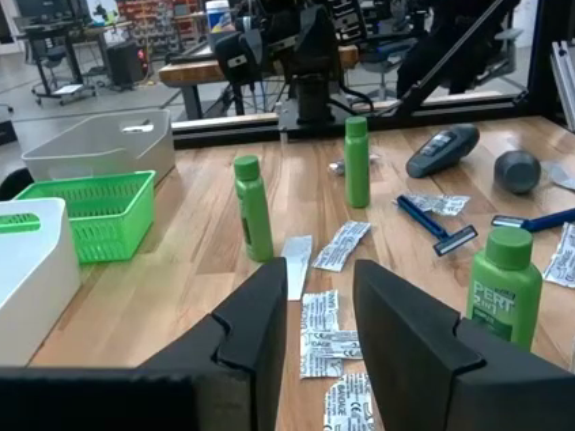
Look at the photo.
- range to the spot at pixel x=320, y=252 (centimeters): 42.6
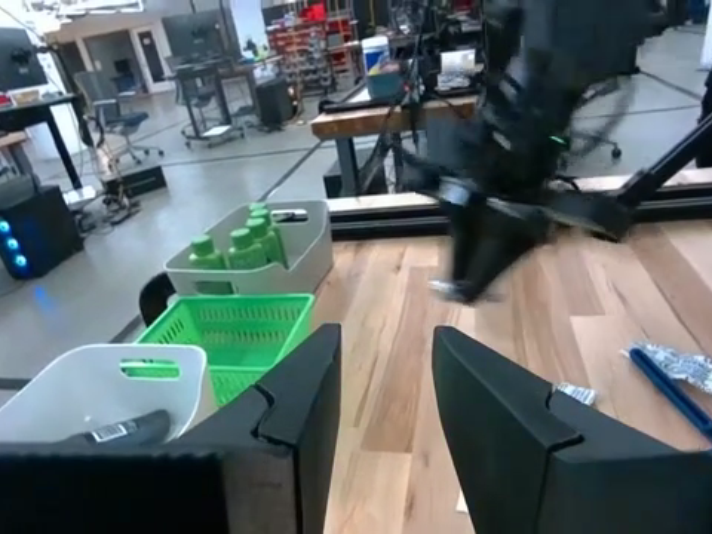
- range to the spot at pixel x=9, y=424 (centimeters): 33.4
